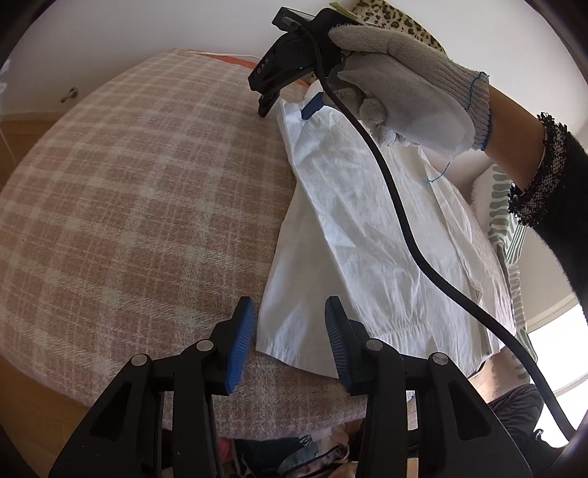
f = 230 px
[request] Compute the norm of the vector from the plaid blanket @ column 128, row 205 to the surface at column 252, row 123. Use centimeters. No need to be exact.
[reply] approximately 18 cm
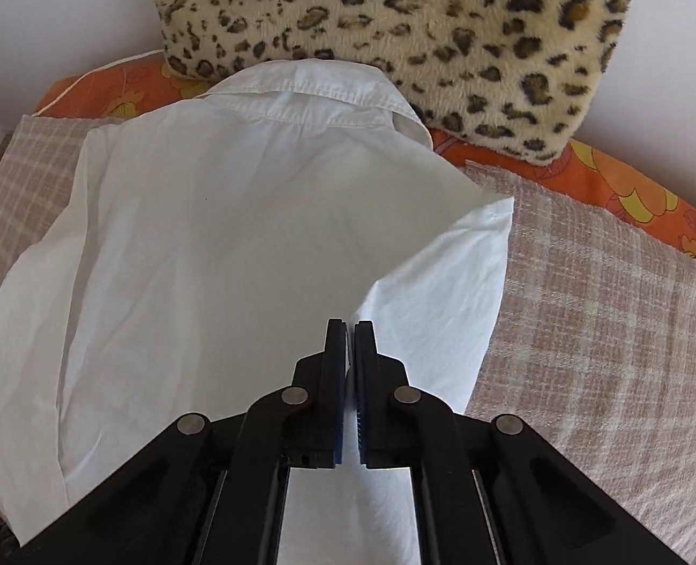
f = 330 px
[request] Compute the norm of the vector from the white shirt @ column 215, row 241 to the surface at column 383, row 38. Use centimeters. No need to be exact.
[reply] approximately 17 cm
